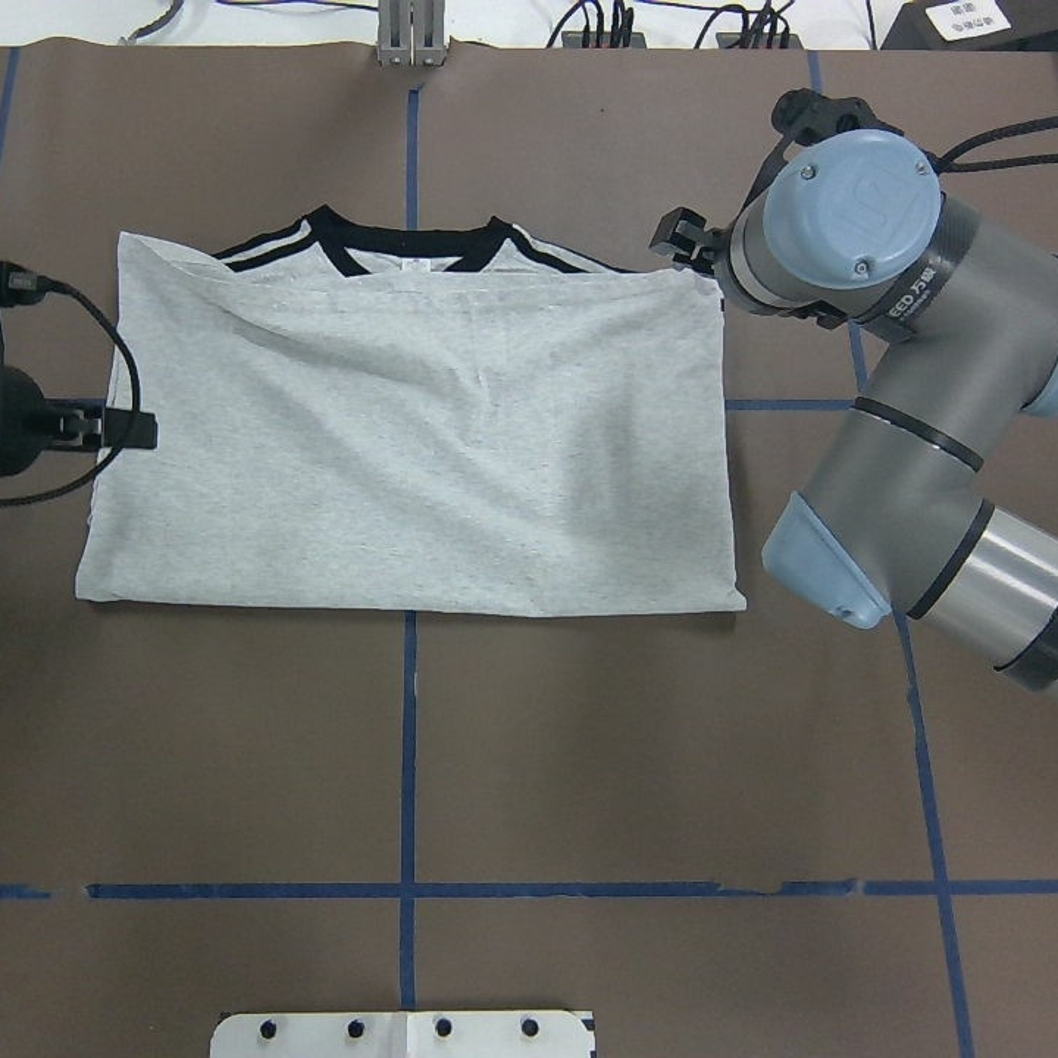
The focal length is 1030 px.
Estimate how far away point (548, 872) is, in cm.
76.4
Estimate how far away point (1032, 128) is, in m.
1.009
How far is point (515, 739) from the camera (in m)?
0.796
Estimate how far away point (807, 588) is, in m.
0.561
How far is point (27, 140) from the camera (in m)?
0.986
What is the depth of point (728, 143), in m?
1.003
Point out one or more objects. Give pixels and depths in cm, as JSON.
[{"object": "aluminium frame post", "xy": [409, 33], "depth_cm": 99.1}]
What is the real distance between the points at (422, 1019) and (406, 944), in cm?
5.1
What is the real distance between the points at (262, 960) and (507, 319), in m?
0.566
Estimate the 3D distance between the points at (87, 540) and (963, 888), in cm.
72.9
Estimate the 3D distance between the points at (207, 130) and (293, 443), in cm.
35.1
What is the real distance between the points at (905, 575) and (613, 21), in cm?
82.5
